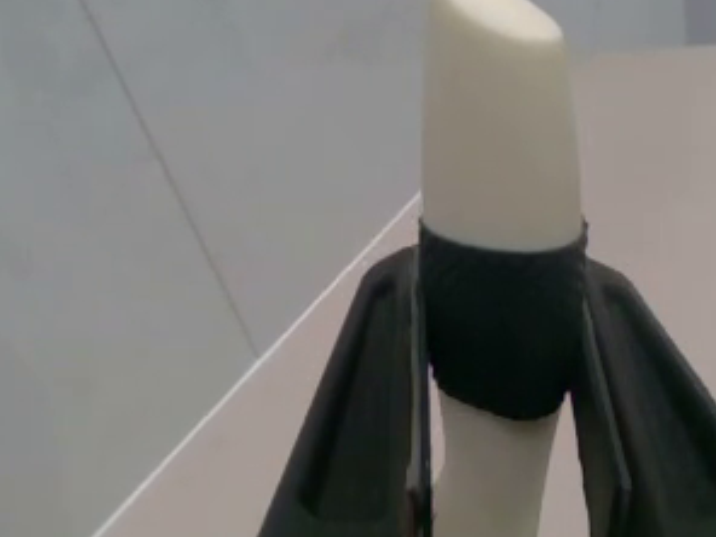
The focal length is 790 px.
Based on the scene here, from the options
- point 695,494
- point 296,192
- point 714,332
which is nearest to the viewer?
point 695,494

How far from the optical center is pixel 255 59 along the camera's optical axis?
59.2cm

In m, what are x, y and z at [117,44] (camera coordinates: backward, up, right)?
(-0.505, 0.135, -0.145)

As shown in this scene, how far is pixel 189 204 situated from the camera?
56.0 centimetres

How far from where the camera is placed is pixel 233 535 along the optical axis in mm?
480

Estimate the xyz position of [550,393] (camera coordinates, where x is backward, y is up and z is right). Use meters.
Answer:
(-0.105, -0.017, 0.026)

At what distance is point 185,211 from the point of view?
55.7 centimetres

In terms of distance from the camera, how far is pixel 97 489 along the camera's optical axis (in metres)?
0.52

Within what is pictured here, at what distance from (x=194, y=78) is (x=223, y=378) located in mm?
216

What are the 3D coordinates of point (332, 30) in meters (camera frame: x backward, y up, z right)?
(-0.650, 0.190, -0.019)

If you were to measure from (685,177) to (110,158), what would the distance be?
47.5cm

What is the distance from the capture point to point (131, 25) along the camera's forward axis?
51.2cm

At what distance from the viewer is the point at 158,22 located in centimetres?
52.5

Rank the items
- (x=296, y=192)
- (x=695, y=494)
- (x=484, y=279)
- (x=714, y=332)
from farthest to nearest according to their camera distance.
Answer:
(x=296, y=192)
(x=714, y=332)
(x=484, y=279)
(x=695, y=494)

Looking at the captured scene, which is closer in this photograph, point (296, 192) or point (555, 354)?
point (555, 354)

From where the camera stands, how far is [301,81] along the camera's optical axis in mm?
629

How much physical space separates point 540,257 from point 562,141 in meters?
0.01

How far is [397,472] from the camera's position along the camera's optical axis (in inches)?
3.06

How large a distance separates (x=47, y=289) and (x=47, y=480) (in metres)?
0.12

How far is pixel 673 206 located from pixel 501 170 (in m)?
0.61

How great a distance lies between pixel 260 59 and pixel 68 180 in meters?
0.18

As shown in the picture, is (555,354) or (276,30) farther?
(276,30)

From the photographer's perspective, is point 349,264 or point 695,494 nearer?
point 695,494
